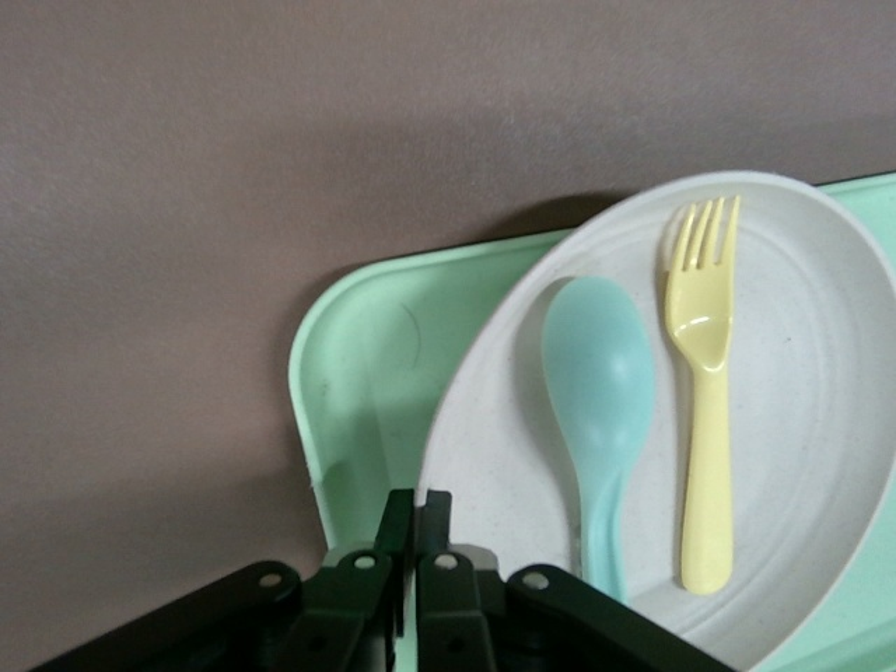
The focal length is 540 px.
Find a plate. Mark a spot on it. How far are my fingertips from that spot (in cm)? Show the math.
Where the fingertips would meet: at (418, 547), depth ≈ 16.4 cm
Plate: at (814, 346), depth ≈ 20.5 cm
Forward = object depth − fingertip depth = 20.5 − 16.4 = 4.1 cm
Right of the fingertips ≈ 14.8 cm
Down from the fingertips ≈ -6.1 cm
Total distance = √(forward² + right² + down²) = √(4.1² + 14.8² + (-6.1)²) = 16.5 cm
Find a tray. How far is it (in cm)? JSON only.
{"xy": [381, 343], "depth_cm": 16.8}
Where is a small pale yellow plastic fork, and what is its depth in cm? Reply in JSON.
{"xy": [702, 273], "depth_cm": 17.9}
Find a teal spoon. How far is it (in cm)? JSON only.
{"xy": [595, 349], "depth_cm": 16.5}
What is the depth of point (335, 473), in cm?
17.0
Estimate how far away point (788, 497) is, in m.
0.220
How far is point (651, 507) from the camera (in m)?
0.206
